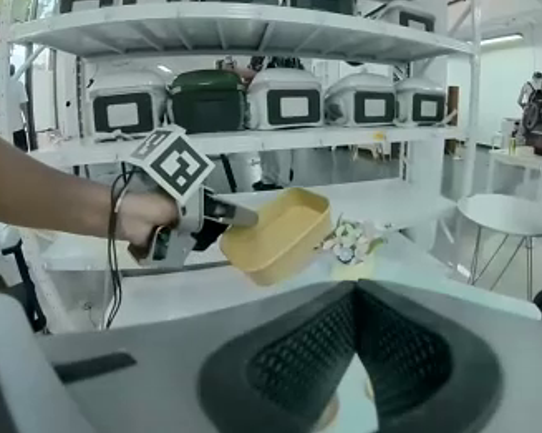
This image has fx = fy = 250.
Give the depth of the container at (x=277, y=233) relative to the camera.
Approximately 410 mm.
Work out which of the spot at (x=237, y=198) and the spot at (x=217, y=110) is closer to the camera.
Going with the spot at (x=217, y=110).
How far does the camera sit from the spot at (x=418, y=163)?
Roughly 1438 mm from the viewpoint.
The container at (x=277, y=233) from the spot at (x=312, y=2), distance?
The distance is about 896 mm.
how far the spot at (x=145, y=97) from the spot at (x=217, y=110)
It's about 272 mm.
